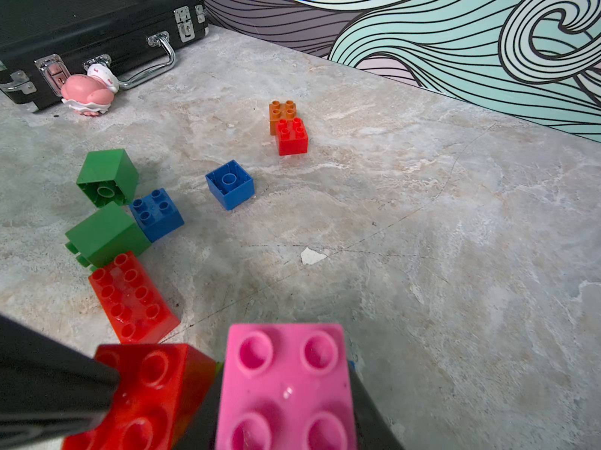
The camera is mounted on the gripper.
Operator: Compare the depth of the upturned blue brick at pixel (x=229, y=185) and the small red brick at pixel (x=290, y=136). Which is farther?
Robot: the small red brick
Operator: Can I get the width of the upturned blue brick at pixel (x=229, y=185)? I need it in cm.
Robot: 3.6 cm
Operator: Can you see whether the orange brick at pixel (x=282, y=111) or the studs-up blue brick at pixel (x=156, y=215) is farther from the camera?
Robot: the orange brick
